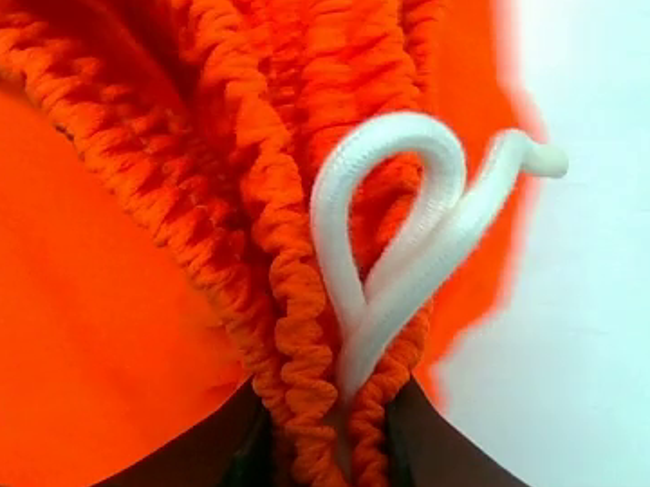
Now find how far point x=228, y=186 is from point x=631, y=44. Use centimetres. About 21.8cm.
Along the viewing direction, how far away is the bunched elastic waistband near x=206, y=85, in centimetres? Close to 12.9cm.
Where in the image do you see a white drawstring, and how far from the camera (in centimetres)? x=394, y=235, 13.2cm
